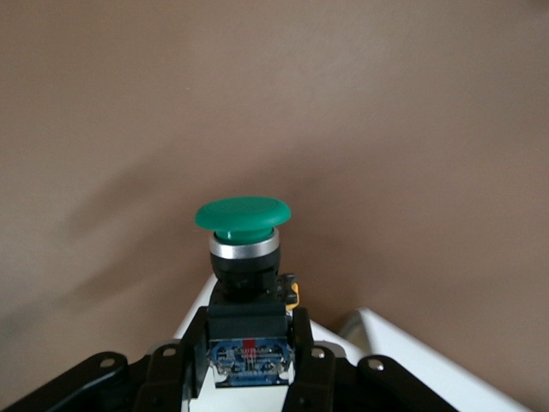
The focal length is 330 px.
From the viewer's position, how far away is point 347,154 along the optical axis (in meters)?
0.374

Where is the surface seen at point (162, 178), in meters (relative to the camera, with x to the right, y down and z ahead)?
(-0.137, -0.035, 0.398)

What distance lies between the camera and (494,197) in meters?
0.373

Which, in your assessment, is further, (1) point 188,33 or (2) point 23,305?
(2) point 23,305

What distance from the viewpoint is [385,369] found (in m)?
0.105

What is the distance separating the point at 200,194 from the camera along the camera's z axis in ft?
1.310

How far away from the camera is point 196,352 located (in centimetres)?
12.6

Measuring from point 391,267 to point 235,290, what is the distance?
311 millimetres

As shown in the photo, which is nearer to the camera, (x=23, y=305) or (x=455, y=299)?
(x=455, y=299)

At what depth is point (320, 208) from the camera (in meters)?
0.392

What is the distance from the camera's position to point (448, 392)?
1.180 feet

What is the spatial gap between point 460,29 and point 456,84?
53 millimetres

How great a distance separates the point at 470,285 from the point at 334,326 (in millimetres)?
175

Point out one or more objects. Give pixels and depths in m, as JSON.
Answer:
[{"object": "green-capped button", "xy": [244, 216], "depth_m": 0.129}]

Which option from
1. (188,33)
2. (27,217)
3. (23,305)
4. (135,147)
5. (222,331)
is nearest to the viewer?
(222,331)

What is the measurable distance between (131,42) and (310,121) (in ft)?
0.703

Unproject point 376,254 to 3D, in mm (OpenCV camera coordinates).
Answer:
(120, 57, 401)

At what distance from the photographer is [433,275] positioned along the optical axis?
1.320ft
